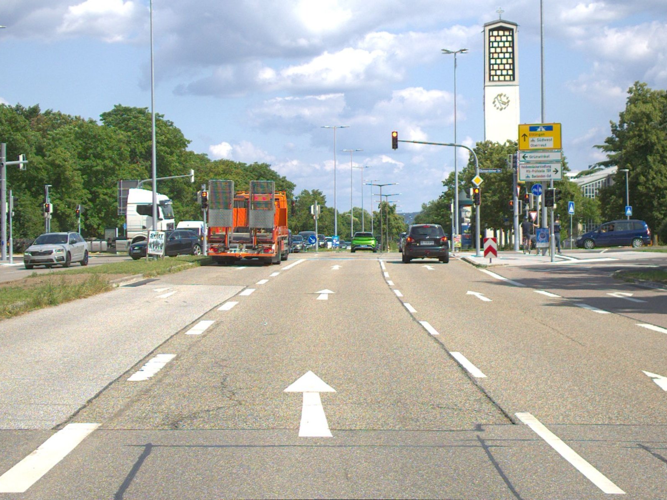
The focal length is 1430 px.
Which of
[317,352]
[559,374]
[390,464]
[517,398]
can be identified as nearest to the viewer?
[390,464]

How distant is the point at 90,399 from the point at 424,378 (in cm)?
370

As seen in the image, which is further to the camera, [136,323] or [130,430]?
[136,323]

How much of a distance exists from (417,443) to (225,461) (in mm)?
1579

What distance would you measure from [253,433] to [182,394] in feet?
8.80

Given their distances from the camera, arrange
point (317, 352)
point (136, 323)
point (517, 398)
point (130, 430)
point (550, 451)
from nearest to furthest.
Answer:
point (550, 451) → point (130, 430) → point (517, 398) → point (317, 352) → point (136, 323)

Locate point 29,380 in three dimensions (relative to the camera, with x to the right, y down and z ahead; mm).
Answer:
(-3046, 1301, 14341)

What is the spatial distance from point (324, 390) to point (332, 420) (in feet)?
7.07

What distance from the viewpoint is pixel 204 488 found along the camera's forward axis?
830cm

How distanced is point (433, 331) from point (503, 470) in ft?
40.3

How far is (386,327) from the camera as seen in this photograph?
73.1 feet

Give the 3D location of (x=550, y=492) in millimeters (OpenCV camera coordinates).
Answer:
(1279, 1420, 8407)

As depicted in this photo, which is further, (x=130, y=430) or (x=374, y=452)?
(x=130, y=430)

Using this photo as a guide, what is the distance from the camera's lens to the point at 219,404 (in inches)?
491

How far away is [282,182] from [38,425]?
4189 cm

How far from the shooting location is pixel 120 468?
29.8 feet

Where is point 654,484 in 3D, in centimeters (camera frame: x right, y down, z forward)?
(195, 142, 866)

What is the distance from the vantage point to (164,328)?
71.1ft

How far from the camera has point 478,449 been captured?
10.1 m

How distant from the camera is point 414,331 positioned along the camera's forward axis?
2137 centimetres

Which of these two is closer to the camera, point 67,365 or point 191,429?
point 191,429

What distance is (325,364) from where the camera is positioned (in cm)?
1619

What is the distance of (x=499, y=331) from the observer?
21529 millimetres
